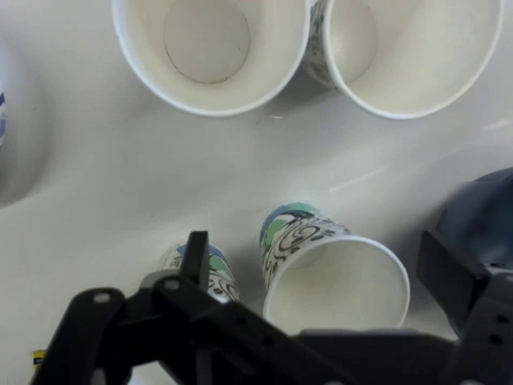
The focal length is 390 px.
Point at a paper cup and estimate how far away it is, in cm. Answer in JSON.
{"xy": [212, 49], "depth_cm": 28.3}
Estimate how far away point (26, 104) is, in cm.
28.2
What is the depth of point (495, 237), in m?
0.361
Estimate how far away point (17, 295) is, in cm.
32.9
